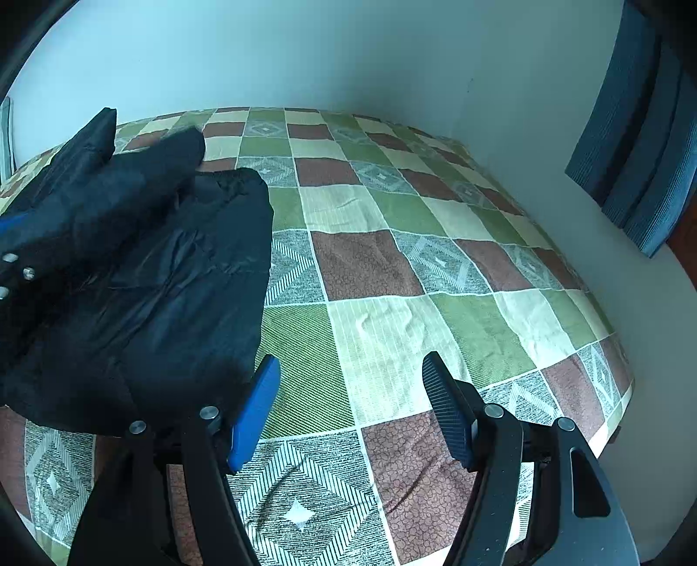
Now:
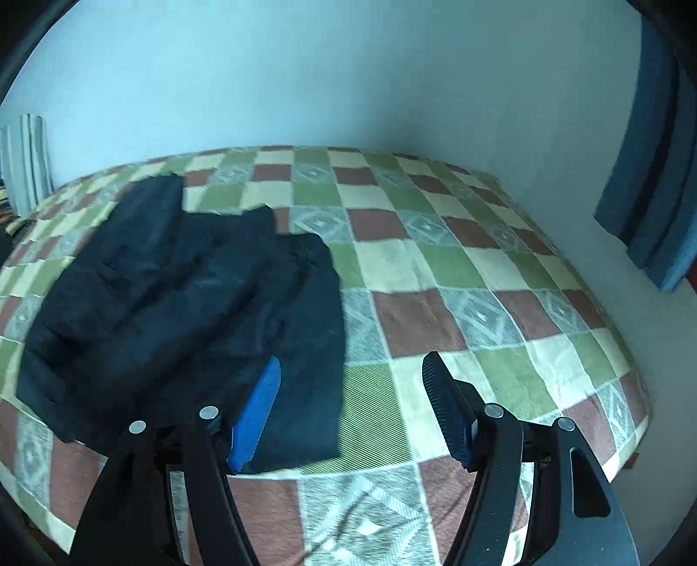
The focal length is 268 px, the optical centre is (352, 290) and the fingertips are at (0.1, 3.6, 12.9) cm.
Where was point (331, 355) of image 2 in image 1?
[248, 288]
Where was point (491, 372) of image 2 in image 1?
[452, 320]
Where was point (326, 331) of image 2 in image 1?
[242, 257]
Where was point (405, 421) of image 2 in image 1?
[344, 374]
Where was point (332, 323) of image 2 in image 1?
[251, 250]
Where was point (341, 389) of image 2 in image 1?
[260, 330]
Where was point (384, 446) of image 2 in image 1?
[316, 406]
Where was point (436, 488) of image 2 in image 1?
[388, 463]
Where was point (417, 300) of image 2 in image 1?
[365, 241]
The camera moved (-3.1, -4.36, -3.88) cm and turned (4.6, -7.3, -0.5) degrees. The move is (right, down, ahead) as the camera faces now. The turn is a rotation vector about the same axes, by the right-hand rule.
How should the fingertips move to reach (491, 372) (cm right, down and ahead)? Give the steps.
In image 1: (452, 320)
Lens distortion: too large to triangulate
Estimated depth ~ 26.2 cm
Right of the camera ~ 15.7 cm
Down from the camera ~ 9.2 cm
From the fingertips = (right, down, depth) - fingertips = (15.7, 9.2, 26.2) - (0.1, 3.6, 12.9) = (15.6, 5.6, 13.3) cm
Would the fingertips close on that exact spot? no
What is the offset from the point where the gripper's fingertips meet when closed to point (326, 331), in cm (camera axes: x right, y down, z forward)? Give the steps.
In image 1: (242, 257)
Lens distortion: small
Corrected for the turn = (242, 257) rotated by (-4.6, 7.3, 0.5) degrees = (281, 279)
Parallax in y = 279 - 331 = -52 px
Pixels from centre = 279 - 290 = -11 px
Depth = (focal length * move down - pixels from centre * move ahead) / parallax = (268 * (-4.36) - (-11) * (-3.88)) / (-52) = (-1168.48 - 42.68) / (-52) = -1211.16 / (-52) = 23.3 cm
Right of the camera = (x - centre x) * depth / focal length = (326 - 352) * 23.3 / 268 = -2.3 cm
Down from the camera = (y - centre y) * depth / focal length = (331 - 290) * 23.3 / 268 = 3.6 cm
From the fingertips = (right, down, depth) - fingertips = (-2.3, 3.6, 23.3) - (0.1, 3.6, 12.9) = (-2.4, 0.0, 10.4) cm
Would the fingertips close on that exact spot? no
